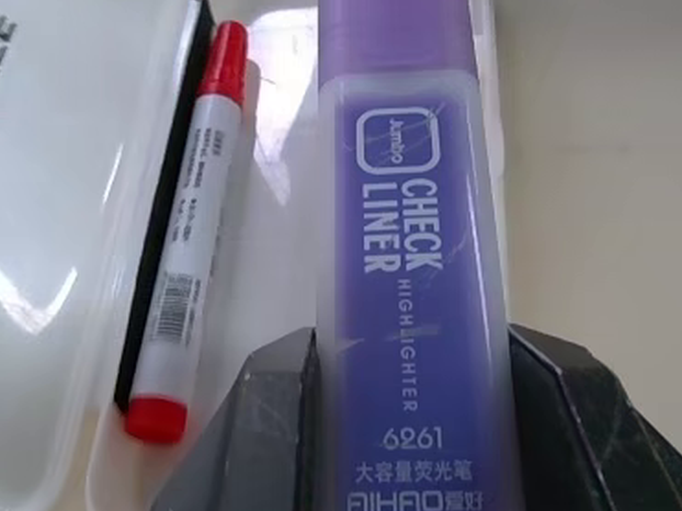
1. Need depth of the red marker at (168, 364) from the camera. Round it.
7 inches.
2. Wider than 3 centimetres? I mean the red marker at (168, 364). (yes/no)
No.
